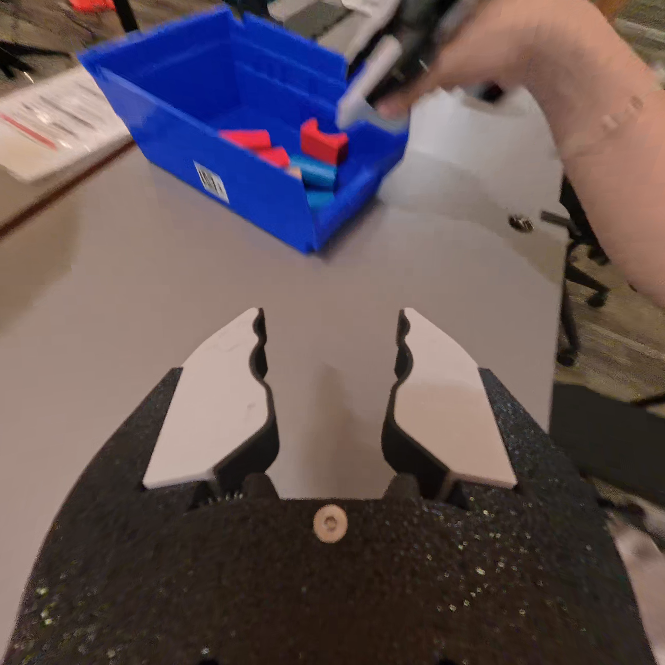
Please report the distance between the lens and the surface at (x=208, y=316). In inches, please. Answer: ~11.1 inches
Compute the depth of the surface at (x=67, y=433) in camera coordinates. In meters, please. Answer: ~0.225 meters
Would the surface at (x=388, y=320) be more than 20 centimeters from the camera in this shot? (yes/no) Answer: yes
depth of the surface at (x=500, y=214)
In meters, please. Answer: ~0.387 meters
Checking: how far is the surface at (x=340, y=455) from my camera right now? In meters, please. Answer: ~0.235 meters
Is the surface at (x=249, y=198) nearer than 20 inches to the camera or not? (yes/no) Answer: yes
